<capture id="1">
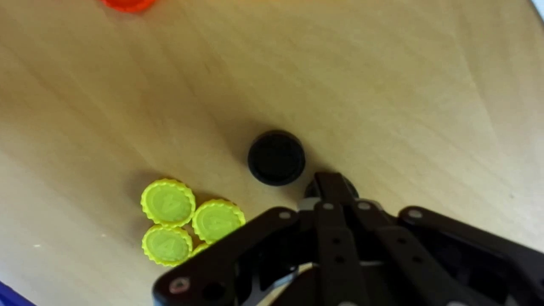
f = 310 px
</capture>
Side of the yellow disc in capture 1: left.
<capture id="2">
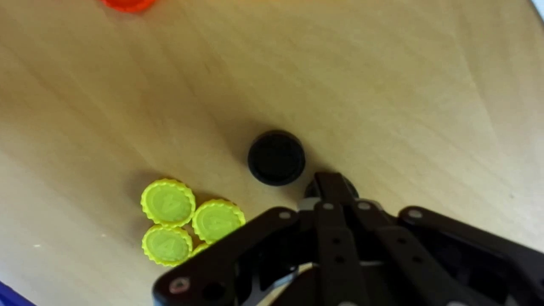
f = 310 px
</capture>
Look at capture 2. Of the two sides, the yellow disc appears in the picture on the left.
